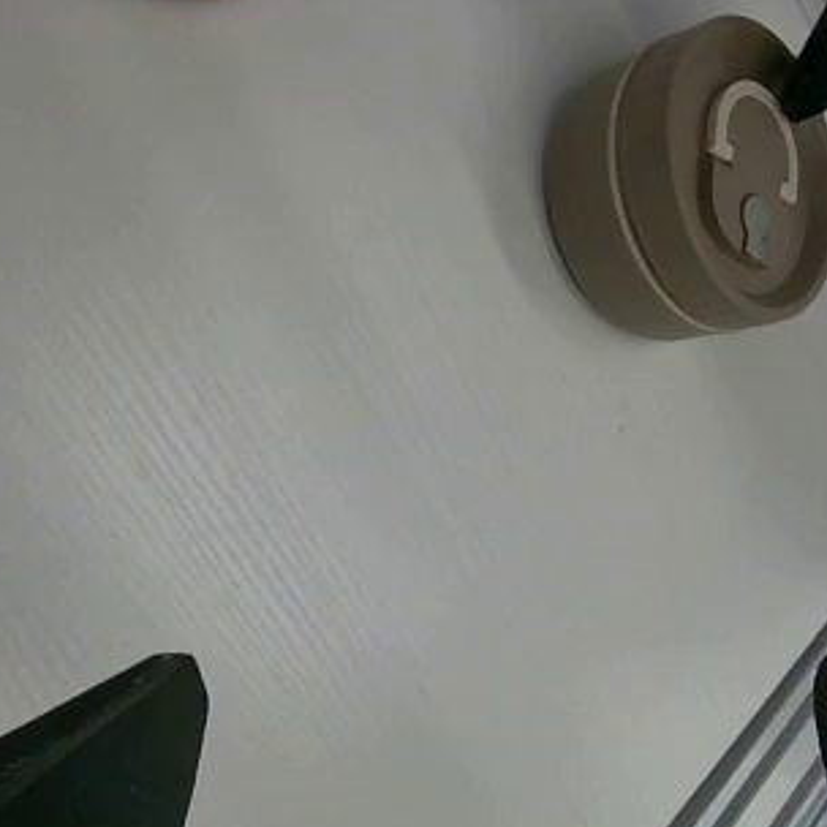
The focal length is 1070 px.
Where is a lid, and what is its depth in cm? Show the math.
Location: (730, 186)
Edges: (681, 34), (777, 320)
Size in pixels = sqrt((777 - 681)^2 + (320 - 34)^2) = 302 px
Real size: about 11.0 cm
Depth = focal length * real size / size in pixels = 1070 * 11.0 / 302 = 39.0 cm
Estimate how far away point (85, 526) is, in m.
0.30
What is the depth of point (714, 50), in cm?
38.8
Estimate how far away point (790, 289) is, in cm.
42.4
